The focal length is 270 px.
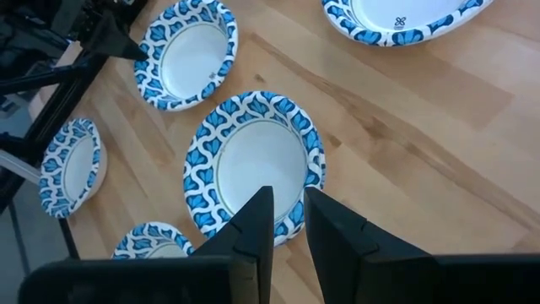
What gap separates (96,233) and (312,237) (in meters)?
0.512

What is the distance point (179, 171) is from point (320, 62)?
0.258 meters

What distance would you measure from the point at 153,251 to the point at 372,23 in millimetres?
424

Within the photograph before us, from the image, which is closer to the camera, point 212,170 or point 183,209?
point 212,170

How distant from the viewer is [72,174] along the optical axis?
540 millimetres

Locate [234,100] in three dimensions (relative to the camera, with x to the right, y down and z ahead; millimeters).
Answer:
(-42, -62, 337)

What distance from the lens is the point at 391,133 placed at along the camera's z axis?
0.292m

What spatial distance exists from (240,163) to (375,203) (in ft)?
0.559

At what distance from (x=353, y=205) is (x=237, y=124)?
0.574 feet

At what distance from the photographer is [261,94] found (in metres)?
0.318

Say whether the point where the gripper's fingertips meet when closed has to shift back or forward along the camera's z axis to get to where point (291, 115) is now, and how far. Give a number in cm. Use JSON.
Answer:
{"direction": "forward", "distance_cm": 18.6}

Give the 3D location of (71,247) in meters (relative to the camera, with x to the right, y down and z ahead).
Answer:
(-0.367, 0.178, 0.505)

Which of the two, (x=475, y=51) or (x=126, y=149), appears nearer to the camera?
(x=475, y=51)

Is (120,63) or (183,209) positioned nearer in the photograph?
(183,209)

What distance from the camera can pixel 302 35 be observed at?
0.371 m

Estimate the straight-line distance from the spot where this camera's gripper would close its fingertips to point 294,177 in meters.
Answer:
0.209

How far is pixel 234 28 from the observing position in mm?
383

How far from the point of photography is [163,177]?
434 millimetres

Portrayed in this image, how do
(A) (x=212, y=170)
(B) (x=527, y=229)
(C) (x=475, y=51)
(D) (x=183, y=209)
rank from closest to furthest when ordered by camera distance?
(B) (x=527, y=229) → (C) (x=475, y=51) → (A) (x=212, y=170) → (D) (x=183, y=209)

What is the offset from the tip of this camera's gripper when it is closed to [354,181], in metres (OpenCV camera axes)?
(0.083, 0.013, 0.190)

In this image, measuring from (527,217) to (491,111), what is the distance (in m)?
0.096

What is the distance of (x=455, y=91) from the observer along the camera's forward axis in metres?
0.272

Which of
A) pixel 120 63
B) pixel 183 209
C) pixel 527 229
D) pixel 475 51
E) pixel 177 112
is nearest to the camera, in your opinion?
pixel 527 229

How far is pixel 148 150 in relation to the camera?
0.463 m

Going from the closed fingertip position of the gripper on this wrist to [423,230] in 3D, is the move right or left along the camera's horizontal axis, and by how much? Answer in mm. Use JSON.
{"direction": "right", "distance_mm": 136}

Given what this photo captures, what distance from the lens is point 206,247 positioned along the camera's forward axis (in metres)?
0.061

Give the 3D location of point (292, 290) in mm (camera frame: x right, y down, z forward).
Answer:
(26, 153, 304)
